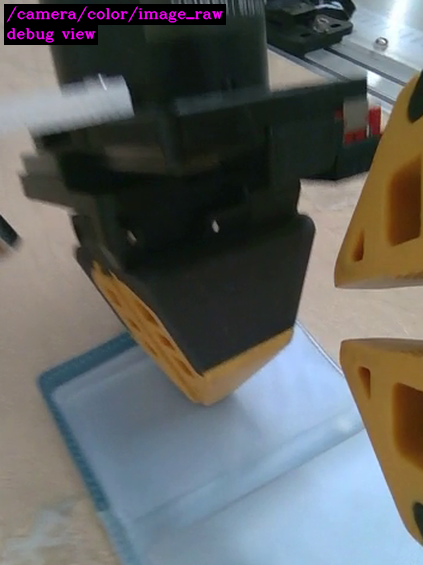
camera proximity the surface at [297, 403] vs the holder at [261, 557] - the holder at [261, 557]
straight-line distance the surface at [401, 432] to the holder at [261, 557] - 9 centimetres
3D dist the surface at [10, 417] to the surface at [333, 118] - 15 centimetres
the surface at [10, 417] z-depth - 17 centimetres
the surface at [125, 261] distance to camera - 12 centimetres
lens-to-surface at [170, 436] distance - 16 centimetres
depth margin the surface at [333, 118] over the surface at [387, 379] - 3 centimetres
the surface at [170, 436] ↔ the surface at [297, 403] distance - 5 centimetres
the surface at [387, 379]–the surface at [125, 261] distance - 7 centimetres
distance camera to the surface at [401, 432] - 7 centimetres
